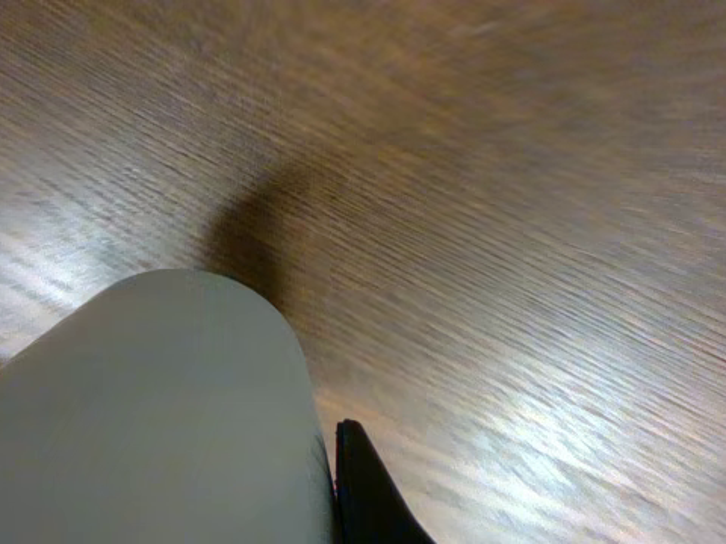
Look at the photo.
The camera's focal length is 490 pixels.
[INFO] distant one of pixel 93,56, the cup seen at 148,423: pixel 93,56
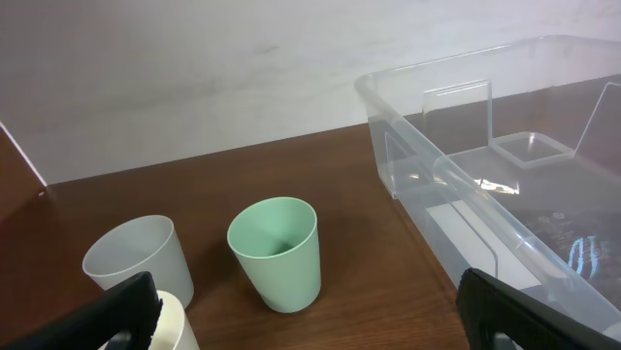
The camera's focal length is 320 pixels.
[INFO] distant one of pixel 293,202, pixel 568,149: pixel 568,149
